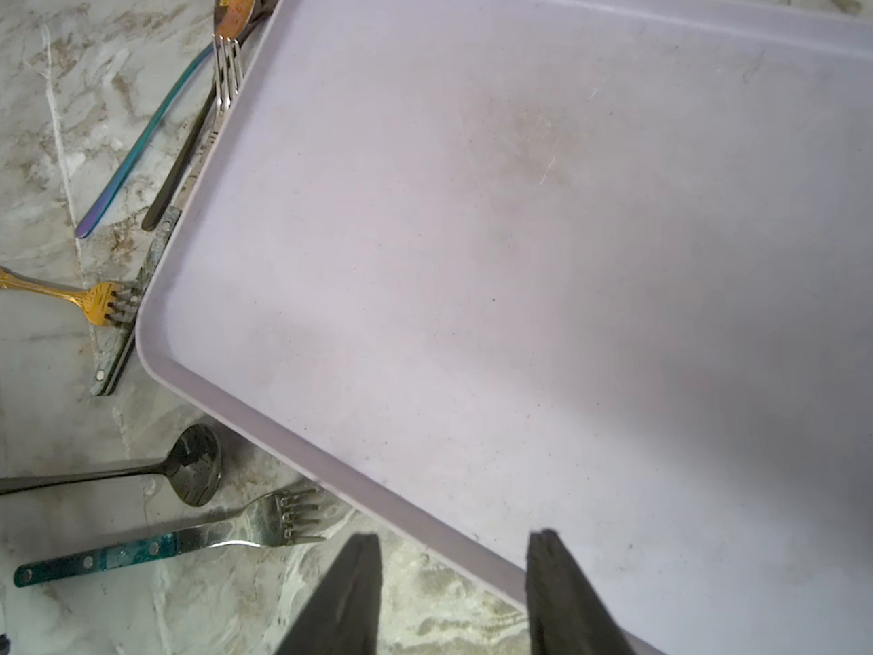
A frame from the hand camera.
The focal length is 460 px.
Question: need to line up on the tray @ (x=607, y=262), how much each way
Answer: 6.9 cm to the right, then 0.6 cm up

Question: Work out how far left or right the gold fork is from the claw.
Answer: 22.0 cm to the left

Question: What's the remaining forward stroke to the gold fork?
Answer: 19.0 cm

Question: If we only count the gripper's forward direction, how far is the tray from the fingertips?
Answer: 13.6 cm

